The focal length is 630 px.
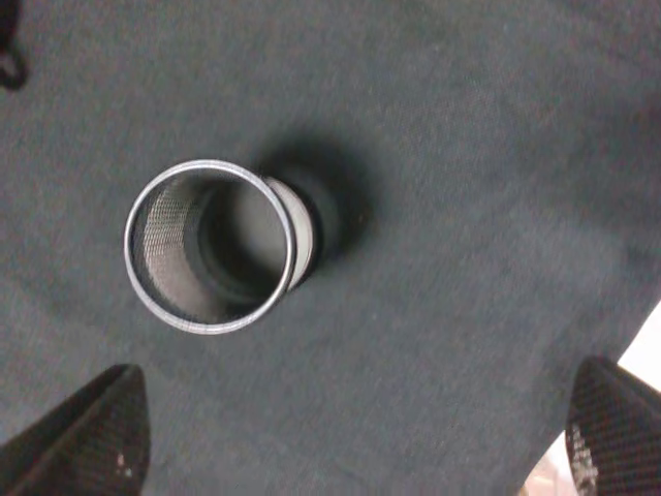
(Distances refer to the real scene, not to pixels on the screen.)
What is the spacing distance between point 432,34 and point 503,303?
167 mm

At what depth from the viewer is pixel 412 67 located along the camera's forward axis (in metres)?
0.380

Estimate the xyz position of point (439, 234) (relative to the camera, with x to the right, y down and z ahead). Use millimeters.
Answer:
(67, -7, 385)

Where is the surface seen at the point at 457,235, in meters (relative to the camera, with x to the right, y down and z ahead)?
(0.078, -0.006, 0.383)

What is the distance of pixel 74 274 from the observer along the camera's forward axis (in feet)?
1.392

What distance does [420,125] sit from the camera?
38.2 cm

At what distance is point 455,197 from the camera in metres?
0.382

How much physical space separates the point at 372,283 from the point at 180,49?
0.630 feet

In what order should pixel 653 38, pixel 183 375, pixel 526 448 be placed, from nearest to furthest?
pixel 653 38, pixel 526 448, pixel 183 375

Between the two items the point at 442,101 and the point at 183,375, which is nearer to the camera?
the point at 442,101

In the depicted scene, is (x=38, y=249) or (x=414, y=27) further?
(x=38, y=249)

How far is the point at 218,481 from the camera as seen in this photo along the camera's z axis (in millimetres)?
419

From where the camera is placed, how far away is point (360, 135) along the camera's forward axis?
15.27 inches

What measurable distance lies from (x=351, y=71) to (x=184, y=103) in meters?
0.109

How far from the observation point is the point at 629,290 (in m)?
0.371

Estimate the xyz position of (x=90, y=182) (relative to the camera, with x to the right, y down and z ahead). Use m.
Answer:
(-0.158, -0.041, 0.418)

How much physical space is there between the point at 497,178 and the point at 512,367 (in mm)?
115

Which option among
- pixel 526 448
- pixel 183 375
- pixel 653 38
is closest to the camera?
pixel 653 38

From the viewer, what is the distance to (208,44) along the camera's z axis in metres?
0.398

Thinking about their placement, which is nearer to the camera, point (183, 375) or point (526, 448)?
point (526, 448)

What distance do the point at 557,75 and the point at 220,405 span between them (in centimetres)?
29.2

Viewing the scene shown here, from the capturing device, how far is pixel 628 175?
1.202ft

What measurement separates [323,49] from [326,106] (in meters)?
0.035
